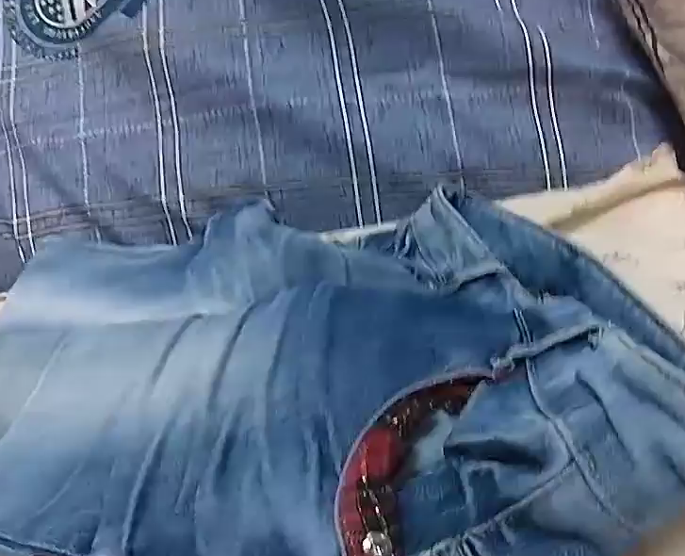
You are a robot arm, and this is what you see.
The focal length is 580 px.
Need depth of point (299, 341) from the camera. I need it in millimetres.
~234 millimetres
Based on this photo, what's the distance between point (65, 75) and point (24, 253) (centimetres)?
~16.2 centimetres
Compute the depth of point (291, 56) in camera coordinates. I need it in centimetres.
~43.9 centimetres
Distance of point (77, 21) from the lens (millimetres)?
~447 millimetres
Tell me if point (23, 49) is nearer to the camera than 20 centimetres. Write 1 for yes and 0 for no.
0
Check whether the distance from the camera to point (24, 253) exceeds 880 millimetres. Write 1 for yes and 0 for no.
0
